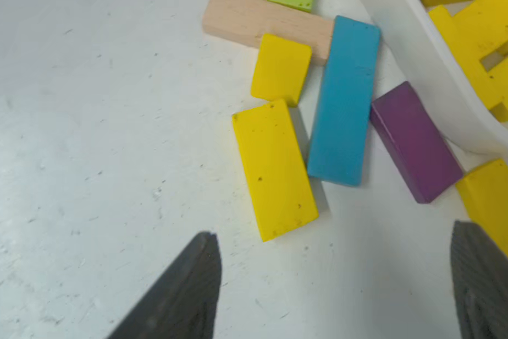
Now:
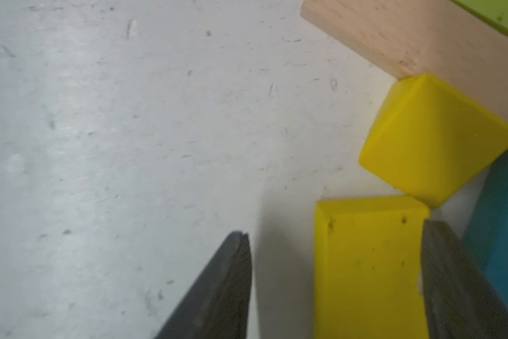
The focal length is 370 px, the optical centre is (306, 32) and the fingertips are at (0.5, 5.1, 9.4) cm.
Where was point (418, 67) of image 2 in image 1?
[264, 35]
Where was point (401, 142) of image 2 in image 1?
[264, 73]
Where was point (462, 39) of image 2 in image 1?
[285, 19]
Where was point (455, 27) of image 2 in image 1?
[280, 14]
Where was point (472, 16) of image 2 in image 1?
[288, 7]
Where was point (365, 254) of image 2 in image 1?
[255, 125]
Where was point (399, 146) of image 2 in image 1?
[264, 75]
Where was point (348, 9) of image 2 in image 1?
[224, 19]
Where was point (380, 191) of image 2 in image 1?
[263, 103]
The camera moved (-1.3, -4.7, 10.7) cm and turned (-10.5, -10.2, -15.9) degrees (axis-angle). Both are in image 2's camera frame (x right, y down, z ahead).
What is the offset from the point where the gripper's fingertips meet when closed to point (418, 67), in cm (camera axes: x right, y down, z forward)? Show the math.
Match in image 1: (264, 35)
Lens distortion: small
Without the rotation = (264, 35) rotated by (10.5, 10.2, 15.9) degrees = (340, -35)
Disparity in y = -35 − 67 = -102 px
Pixels from centre = -35 − 32 = -67 px
Depth = (focal length × move down − pixels from centre × move ahead) / disparity = (370 × (-4.7) − (-67) × 10.7) / (-102) = (-1739 − (-716.9)) / (-102) = -1022.1 / (-102) = 10.0 cm
Right of the camera = (x − centre x) × depth / focal length = (418 − 306) × 10.0 / 370 = 3.0 cm
Down from the camera = (y − centre y) × depth / focal length = (67 − 32) × 10.0 / 370 = 0.9 cm
Offset = (right, down, depth) − fingertips = (3.0, 0.9, 10.0) − (0.5, 5.1, 9.4) = (2.5, -4.2, 0.6) cm
Between the fingers? no
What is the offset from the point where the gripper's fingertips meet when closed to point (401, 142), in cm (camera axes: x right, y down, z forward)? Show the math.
Match in image 1: (264, 73)
Lens distortion: small
Without the rotation = (264, 73) rotated by (10.5, 10.2, 15.9) degrees = (329, 2)
Disparity in y = 2 − 142 = -140 px
Pixels from centre = 2 − 32 = -30 px
Depth = (focal length × move down − pixels from centre × move ahead) / disparity = (370 × (-4.7) − (-30) × 10.7) / (-140) = (-1739 − (-321)) / (-140) = -1418 / (-140) = 10.1 cm
Right of the camera ≈ 2.6 cm
Down from the camera ≈ 2.8 cm
Offset = (right, down, depth) − fingertips = (2.6, 2.8, 10.1) − (0.5, 5.1, 9.4) = (2.1, -2.3, 0.7) cm
Between the fingers? no
